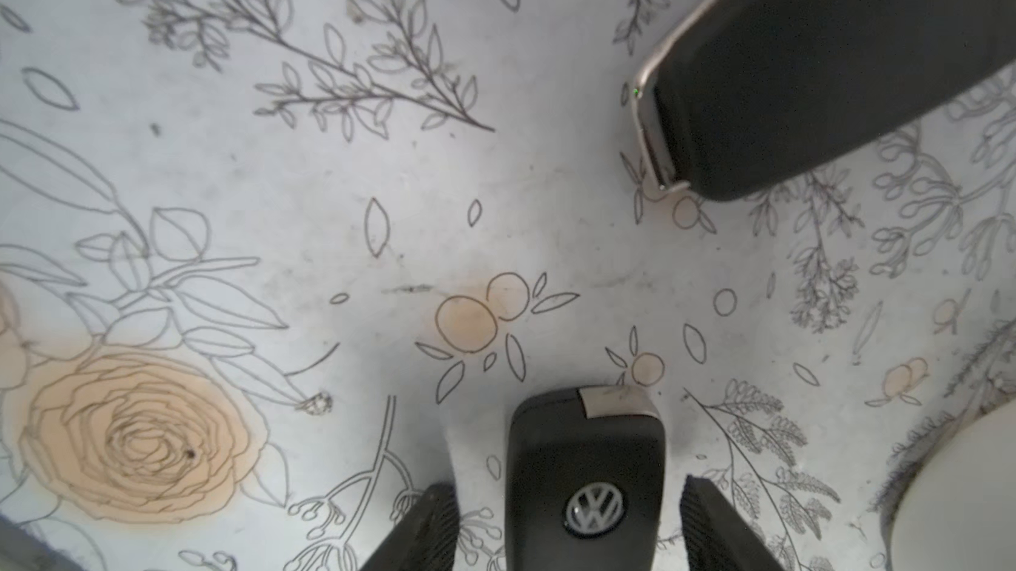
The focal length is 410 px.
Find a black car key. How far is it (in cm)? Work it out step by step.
Position in the image: (585, 441)
Endpoints: (506, 506), (660, 506)
Span in pixels = 660 - 506 = 154 px
Physical span: about 3.4 cm
Depth = focal length * physical span / span in pixels = 410 * 3.4 / 154 = 9.1 cm
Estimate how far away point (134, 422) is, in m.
0.08
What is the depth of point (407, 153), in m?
0.07
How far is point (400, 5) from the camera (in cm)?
6.6
